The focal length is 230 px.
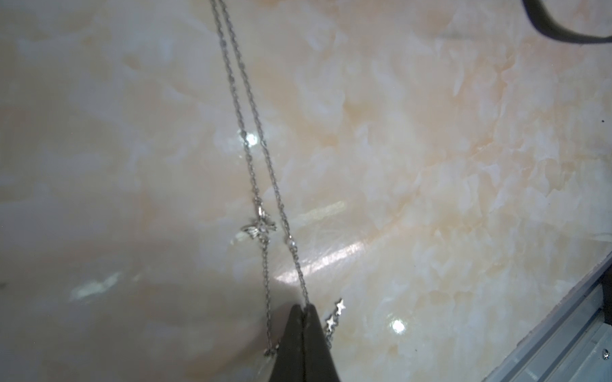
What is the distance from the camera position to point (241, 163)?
0.290 feet

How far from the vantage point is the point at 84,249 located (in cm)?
7.0

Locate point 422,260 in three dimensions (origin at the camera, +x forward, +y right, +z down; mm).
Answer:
(131, 67, 37)

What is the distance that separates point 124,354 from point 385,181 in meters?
0.12

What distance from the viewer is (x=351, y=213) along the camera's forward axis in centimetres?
11.0

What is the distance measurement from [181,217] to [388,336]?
11.5cm

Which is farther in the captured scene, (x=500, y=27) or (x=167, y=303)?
(x=500, y=27)

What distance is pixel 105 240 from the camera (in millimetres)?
72

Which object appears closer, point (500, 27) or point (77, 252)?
point (77, 252)

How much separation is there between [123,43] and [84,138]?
3.1 cm

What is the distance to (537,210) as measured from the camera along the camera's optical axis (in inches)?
7.29

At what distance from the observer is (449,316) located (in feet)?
0.46

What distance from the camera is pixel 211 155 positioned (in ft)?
0.28

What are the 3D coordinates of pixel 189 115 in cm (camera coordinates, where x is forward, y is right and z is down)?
(8.1, -4.2, -2.5)

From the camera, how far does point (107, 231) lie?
0.07m

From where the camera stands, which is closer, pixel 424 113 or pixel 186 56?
pixel 186 56

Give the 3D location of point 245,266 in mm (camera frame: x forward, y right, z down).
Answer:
(90, -24, 28)

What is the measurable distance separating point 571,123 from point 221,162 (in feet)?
1.00

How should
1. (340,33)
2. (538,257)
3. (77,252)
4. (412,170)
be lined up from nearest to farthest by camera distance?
1. (77,252)
2. (340,33)
3. (412,170)
4. (538,257)

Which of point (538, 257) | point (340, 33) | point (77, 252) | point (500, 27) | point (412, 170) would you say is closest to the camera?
point (77, 252)

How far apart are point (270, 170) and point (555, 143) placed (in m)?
0.25

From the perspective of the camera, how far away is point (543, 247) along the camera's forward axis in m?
0.19

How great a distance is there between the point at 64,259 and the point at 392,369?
0.484 feet
